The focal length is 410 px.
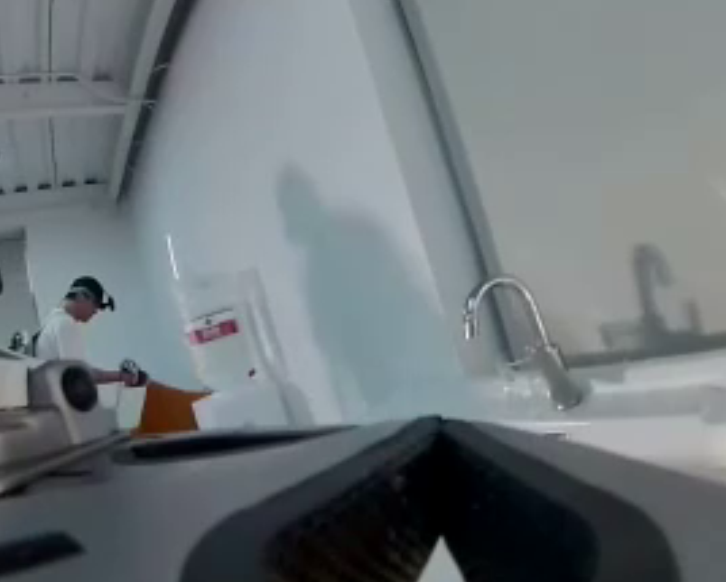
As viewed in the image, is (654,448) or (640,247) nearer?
(654,448)

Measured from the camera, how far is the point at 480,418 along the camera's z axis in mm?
732

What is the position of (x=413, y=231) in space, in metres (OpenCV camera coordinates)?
(0.106, -0.128, 0.872)

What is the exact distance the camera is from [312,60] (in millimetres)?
1019

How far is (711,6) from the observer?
403 millimetres

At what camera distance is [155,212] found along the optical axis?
9.525 feet

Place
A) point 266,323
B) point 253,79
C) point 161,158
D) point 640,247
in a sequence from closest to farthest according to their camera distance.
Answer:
point 640,247 < point 253,79 < point 266,323 < point 161,158

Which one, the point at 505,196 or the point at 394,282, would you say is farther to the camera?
the point at 394,282

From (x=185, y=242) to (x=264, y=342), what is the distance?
1.03m

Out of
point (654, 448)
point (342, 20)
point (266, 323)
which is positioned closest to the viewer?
point (654, 448)

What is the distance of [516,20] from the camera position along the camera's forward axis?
0.69 metres

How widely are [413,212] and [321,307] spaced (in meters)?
0.51

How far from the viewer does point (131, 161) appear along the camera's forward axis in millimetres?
3414

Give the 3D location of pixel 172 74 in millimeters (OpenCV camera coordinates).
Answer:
(-1142, -1181, 2116)

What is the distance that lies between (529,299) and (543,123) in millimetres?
377

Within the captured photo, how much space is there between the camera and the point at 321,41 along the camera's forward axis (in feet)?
3.21

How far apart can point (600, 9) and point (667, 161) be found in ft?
1.04

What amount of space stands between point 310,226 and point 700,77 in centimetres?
103.2

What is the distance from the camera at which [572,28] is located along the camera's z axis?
0.60 meters

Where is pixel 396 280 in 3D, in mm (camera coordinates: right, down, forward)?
(77, -24, 951)

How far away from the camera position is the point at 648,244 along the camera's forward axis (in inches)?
23.88

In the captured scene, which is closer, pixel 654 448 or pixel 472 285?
pixel 654 448

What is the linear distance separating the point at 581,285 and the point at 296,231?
2.794 feet
